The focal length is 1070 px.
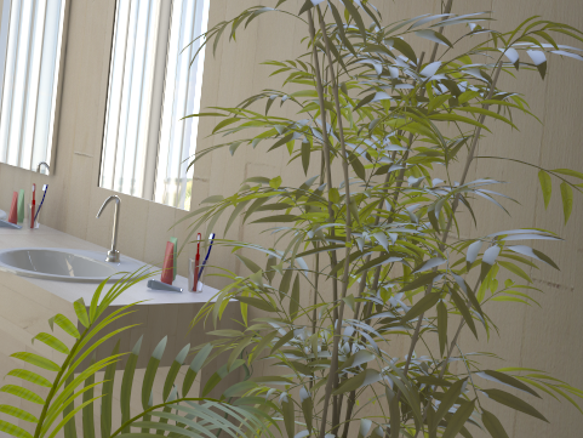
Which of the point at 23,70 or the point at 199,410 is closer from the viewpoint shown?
the point at 199,410

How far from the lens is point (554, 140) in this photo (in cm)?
225

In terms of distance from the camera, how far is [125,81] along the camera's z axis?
149 inches

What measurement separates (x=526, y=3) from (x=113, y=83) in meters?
1.93

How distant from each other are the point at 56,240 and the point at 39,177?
0.52 m

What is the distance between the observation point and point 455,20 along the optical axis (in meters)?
1.58

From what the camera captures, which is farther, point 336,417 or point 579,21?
point 579,21

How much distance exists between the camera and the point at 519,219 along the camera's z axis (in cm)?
233

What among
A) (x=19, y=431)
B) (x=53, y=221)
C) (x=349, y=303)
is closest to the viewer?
(x=19, y=431)

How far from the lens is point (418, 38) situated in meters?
2.57

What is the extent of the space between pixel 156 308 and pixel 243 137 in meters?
0.57

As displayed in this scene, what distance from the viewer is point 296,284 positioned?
6.81 ft

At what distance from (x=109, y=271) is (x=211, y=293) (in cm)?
41

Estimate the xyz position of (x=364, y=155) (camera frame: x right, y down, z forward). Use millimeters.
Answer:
(123, -107, 1822)

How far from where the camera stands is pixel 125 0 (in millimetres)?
3790

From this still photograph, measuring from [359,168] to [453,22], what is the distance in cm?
33

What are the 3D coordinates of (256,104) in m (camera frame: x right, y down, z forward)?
(-0.10, -0.33, 3.12)

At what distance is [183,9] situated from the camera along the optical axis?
11.4ft

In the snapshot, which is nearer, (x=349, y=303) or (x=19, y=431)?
(x=19, y=431)

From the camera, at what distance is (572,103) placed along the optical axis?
2.21 meters

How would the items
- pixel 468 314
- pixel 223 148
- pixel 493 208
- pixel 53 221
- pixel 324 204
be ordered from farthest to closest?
pixel 53 221 > pixel 223 148 > pixel 493 208 > pixel 324 204 > pixel 468 314

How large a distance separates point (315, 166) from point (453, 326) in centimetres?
64

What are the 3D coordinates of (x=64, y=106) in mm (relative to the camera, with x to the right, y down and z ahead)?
(-890, -441, 4164)
